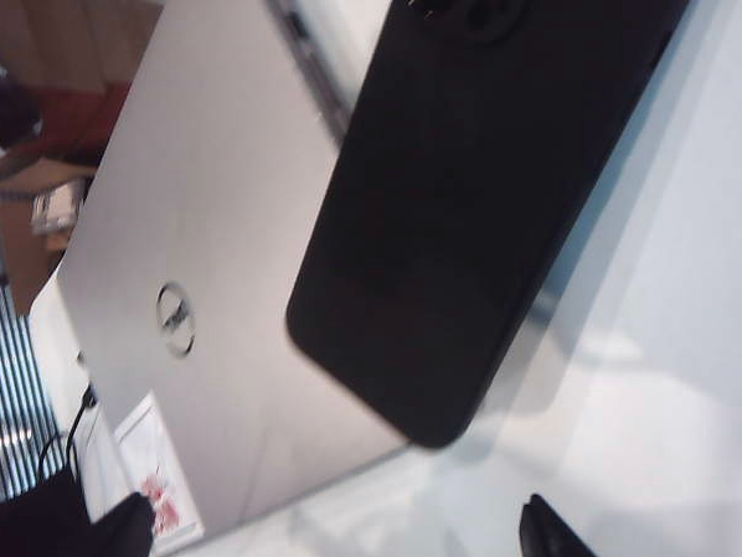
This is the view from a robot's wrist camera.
(1) Suppose a hand passes sideways just in front of the lens, blocking the silver laptop later than the black phone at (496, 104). From which side, right or left, did it enter?
Solution: right
(2) If you cut the photo vertically between the silver laptop and the black phone, would the black phone be on the left-hand piece?
Solution: no
